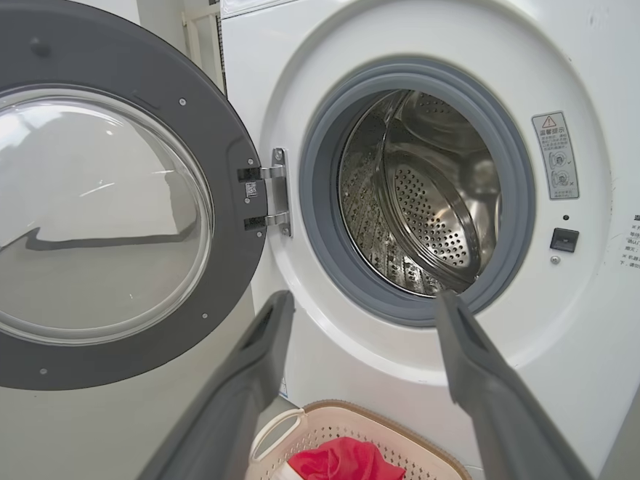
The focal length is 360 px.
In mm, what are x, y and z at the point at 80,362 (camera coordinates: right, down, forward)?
(-319, 164, 485)

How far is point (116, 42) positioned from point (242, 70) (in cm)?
17.8

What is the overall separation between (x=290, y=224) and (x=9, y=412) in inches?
31.24

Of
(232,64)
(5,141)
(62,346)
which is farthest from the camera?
(232,64)

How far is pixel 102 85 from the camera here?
0.44 m

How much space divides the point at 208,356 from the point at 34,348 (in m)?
0.53

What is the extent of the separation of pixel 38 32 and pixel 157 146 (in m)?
0.15

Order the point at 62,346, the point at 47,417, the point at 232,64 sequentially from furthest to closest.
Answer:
the point at 47,417, the point at 232,64, the point at 62,346

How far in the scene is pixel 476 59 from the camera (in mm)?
356

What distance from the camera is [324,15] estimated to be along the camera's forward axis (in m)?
0.45

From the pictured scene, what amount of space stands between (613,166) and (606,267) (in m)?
0.09

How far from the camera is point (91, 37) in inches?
16.55

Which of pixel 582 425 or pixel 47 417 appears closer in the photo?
pixel 582 425

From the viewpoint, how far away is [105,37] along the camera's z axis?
42.7cm

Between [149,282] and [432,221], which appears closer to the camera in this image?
[149,282]

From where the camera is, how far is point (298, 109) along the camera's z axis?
0.53 metres

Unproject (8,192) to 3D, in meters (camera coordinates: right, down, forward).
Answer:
(-0.333, -0.050, 0.407)

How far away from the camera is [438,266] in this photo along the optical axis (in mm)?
849

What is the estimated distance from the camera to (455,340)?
0.08 meters

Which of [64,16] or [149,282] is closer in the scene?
[64,16]

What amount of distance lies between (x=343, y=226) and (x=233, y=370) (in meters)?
0.57

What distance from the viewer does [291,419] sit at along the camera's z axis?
1.848ft

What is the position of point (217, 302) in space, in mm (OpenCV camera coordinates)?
(-159, 98, 565)
